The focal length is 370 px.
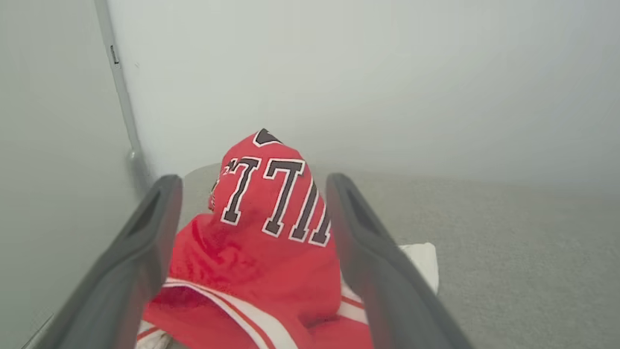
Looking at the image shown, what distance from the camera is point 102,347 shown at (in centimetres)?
5.9

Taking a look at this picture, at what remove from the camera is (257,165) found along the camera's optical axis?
282mm

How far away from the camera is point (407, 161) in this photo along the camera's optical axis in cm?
67.0

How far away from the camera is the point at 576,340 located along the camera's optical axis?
26.3 centimetres

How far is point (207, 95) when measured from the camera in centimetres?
68.2

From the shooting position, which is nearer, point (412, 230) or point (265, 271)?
point (265, 271)

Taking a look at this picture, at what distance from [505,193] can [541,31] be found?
0.27 meters

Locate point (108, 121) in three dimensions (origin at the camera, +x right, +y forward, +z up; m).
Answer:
(-0.394, 0.673, 0.104)

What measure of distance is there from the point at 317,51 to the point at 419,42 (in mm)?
157

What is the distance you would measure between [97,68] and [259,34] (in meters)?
0.31

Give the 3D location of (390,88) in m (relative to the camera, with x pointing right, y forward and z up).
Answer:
(0.129, 0.612, 0.141)

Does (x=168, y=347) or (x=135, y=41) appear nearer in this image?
(x=168, y=347)

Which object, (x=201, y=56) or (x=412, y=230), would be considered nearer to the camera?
(x=412, y=230)

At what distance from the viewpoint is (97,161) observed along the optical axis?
65.7cm

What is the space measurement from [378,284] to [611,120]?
26.31 inches

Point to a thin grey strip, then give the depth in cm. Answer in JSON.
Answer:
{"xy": [111, 51], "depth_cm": 65.2}

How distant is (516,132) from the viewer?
0.61m

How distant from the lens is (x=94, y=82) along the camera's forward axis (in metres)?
0.62
